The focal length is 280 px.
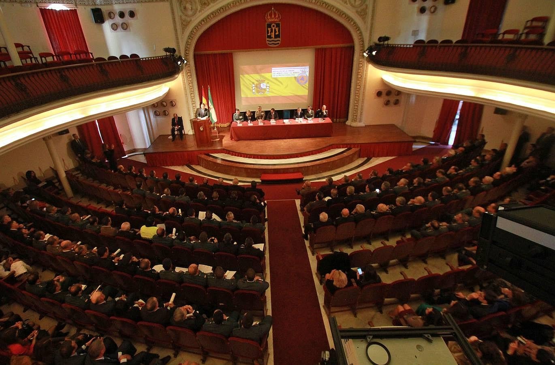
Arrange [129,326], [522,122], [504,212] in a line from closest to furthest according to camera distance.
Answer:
[504,212]
[129,326]
[522,122]

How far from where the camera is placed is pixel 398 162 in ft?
32.9

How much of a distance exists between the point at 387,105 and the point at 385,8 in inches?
139

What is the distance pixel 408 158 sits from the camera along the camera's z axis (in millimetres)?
10234

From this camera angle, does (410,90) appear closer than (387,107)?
Yes

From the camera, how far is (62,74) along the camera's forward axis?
6.79 meters

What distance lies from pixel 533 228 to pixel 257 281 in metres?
3.19

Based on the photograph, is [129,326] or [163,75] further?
[163,75]

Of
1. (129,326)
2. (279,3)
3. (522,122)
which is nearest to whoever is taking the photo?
(129,326)

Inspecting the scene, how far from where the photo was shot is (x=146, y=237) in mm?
5305

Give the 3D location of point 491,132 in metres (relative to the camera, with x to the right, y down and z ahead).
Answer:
(7.42, -1.72, 9.79)

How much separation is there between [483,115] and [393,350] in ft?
36.2

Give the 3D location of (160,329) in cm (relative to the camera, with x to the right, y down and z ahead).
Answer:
(-144, 180, 346)

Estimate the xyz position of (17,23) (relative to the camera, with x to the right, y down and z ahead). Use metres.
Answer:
(-7.97, -4.88, 8.66)

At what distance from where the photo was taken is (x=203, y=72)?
11.9m

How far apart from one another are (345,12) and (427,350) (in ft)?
38.0

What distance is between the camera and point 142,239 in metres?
5.12

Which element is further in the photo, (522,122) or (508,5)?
(508,5)

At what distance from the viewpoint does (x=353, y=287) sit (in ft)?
12.9

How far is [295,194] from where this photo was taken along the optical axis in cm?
807

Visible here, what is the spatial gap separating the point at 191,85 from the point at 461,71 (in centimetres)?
940

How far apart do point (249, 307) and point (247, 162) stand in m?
6.03

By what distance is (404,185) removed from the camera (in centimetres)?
654
